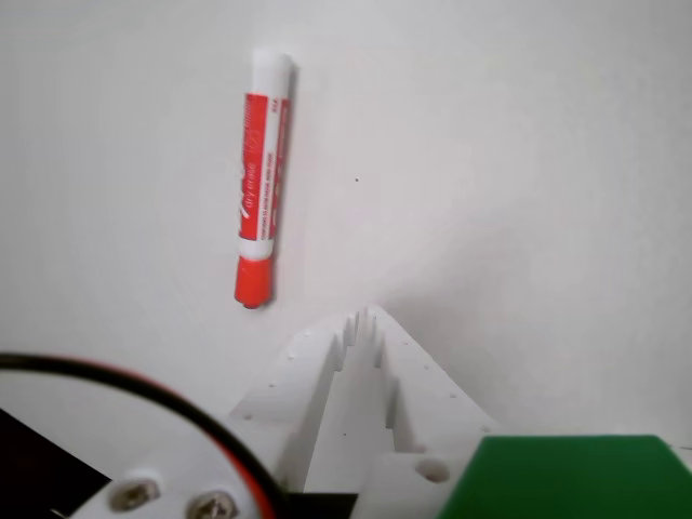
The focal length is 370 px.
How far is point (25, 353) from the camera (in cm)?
26.6
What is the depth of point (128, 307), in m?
0.244
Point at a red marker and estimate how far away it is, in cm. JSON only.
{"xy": [267, 97], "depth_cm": 17.6}
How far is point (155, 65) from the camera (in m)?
0.198
